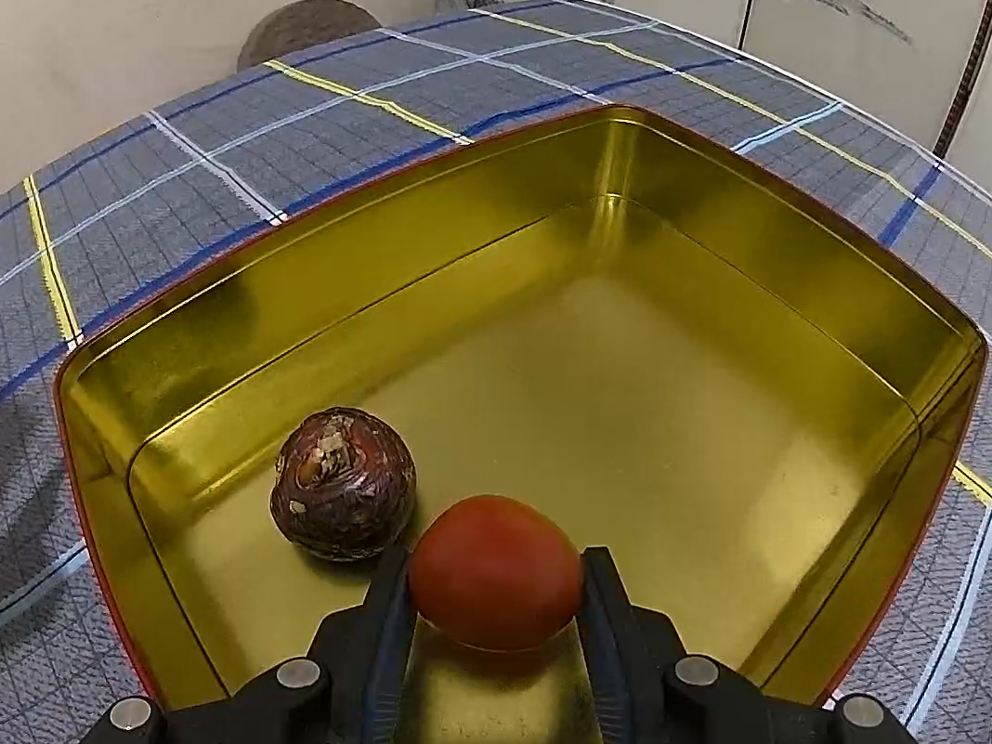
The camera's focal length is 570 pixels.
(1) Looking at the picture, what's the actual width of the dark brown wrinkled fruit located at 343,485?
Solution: 36 millimetres
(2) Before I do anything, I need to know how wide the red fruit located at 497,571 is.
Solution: 33 millimetres
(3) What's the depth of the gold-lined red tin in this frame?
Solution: 149 millimetres
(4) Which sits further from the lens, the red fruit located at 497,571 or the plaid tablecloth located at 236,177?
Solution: the plaid tablecloth
